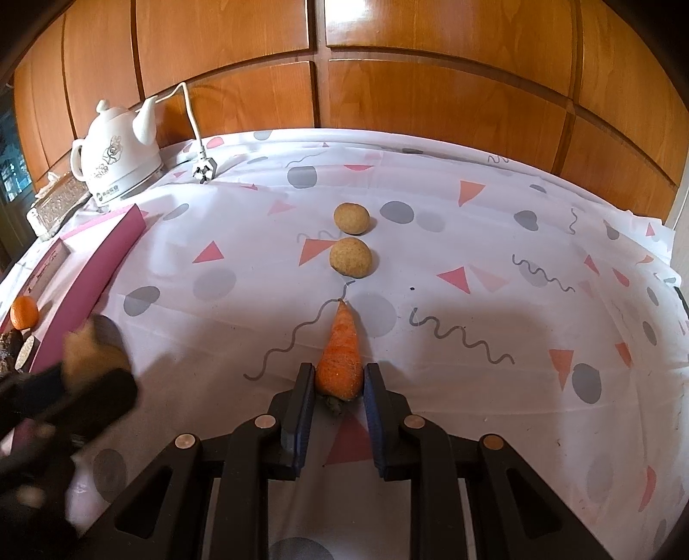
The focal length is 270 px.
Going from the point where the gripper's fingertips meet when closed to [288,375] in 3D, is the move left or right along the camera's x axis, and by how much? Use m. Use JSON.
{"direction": "left", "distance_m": 0.025}

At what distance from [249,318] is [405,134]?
1.137 feet

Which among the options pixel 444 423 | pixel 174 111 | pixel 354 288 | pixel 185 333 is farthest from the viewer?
pixel 174 111

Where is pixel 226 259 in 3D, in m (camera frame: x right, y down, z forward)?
(-0.083, -0.031, 0.184)

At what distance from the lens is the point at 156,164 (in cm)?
33.8

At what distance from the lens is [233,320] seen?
147 millimetres

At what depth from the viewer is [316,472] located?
9.4cm

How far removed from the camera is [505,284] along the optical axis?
0.17 metres

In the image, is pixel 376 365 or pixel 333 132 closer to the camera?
pixel 376 365

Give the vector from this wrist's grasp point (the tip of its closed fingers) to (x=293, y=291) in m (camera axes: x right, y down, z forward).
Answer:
(-0.029, -0.042, 0.034)

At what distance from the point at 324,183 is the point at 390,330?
0.552ft

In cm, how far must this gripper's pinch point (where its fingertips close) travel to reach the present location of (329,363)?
1.8

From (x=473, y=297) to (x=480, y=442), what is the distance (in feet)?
0.38

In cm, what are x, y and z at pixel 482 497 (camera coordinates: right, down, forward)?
(4.0, 5.4, 4.9)

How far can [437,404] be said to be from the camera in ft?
0.38

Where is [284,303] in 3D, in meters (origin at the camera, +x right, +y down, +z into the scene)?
(-0.032, 0.001, 0.156)

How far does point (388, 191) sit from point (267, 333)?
0.578ft

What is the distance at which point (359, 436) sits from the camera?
0.10m

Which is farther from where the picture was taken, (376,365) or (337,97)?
(337,97)

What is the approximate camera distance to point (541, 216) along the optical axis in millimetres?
208

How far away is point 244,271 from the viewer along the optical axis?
175mm

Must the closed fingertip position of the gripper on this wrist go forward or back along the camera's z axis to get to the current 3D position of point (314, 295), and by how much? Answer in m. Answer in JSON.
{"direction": "forward", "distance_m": 0.033}

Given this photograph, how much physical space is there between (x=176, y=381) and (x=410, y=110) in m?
0.41

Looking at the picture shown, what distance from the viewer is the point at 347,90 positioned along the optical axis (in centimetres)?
29.3

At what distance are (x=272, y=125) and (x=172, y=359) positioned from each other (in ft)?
1.29

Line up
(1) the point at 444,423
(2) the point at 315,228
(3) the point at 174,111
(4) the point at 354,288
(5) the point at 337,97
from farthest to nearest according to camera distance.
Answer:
(3) the point at 174,111, (5) the point at 337,97, (2) the point at 315,228, (4) the point at 354,288, (1) the point at 444,423

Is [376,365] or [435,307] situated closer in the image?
[376,365]
